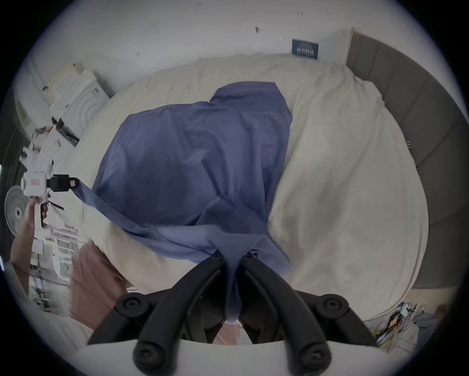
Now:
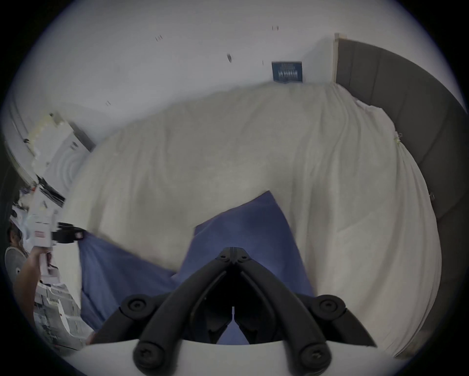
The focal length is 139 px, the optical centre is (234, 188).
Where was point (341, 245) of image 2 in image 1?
[322, 133]
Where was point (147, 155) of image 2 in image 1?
[181, 85]
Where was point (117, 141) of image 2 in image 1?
[145, 83]
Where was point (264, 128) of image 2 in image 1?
[276, 76]
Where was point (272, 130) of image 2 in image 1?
[281, 77]
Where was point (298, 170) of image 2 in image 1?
[295, 95]
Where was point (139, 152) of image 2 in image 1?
[172, 85]
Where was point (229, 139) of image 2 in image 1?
[250, 78]
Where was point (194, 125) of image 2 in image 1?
[223, 70]
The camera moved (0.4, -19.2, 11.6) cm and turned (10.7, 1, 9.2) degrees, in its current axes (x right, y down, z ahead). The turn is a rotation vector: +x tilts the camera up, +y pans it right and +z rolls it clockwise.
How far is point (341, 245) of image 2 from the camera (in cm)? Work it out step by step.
Match in image 1: (322, 133)
Lens distortion: too large to triangulate
Depth by eye ≈ 16.4 cm
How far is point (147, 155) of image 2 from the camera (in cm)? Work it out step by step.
Match in image 1: (181, 85)
Lens distortion: too large to triangulate
Depth by eye ≈ 42.0 cm
